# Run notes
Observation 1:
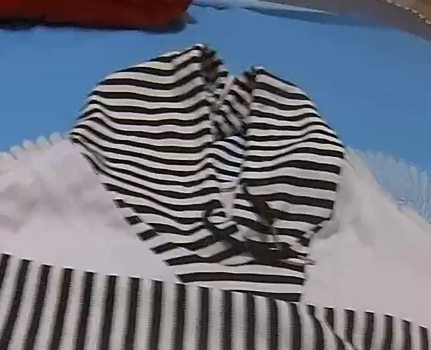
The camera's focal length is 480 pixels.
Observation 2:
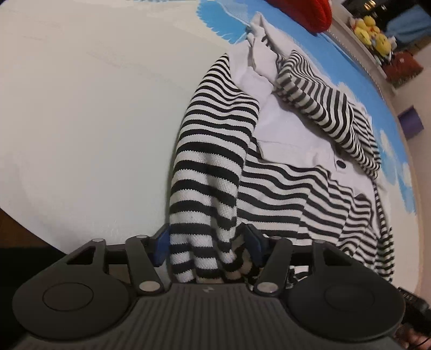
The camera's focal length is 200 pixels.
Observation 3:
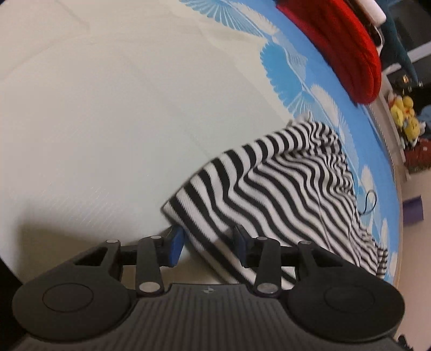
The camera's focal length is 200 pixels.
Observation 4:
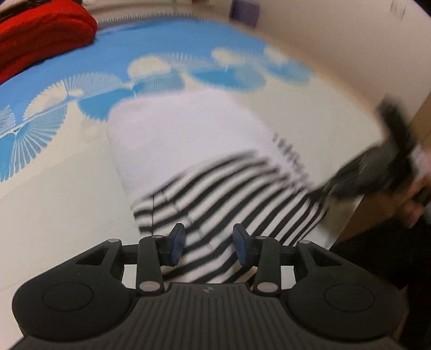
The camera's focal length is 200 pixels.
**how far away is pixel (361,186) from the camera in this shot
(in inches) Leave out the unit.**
7.0

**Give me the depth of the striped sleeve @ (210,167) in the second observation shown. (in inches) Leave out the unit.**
6.6

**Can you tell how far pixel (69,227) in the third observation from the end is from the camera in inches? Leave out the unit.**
5.2

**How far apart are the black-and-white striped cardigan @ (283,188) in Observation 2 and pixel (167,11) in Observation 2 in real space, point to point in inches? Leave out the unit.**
14.8

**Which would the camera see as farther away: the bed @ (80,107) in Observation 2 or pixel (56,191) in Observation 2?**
bed @ (80,107) in Observation 2

